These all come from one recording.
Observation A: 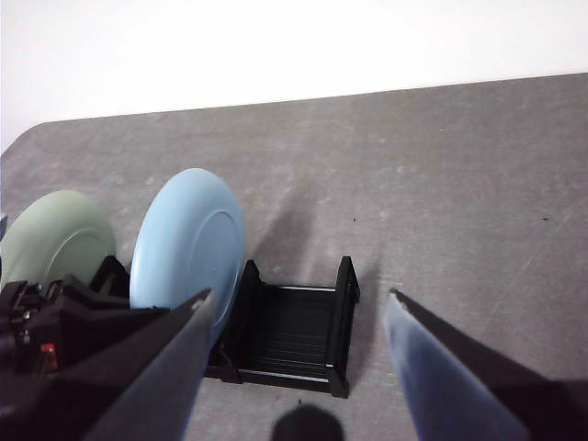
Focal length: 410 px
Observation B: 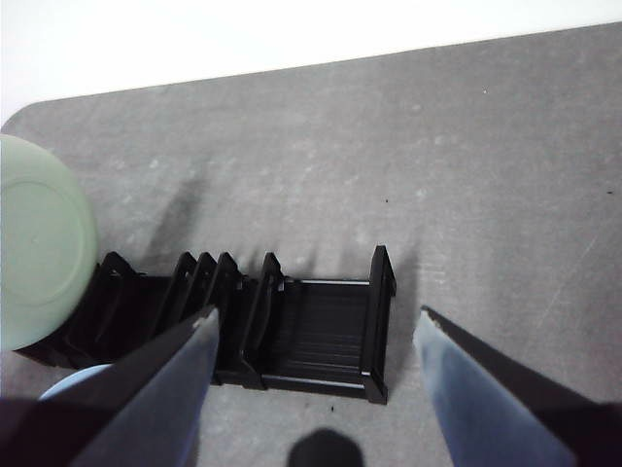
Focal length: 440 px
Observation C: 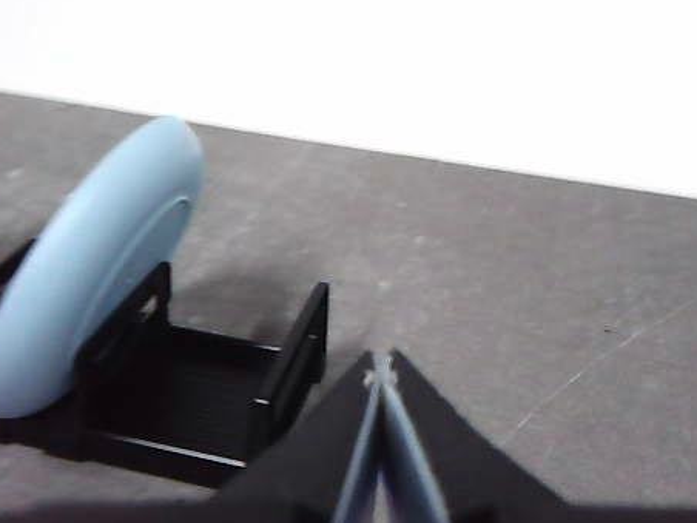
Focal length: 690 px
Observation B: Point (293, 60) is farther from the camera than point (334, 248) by 0.220 meters.
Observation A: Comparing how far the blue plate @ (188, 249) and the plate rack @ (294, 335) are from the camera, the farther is the plate rack.
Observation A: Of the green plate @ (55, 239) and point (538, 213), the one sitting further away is point (538, 213).
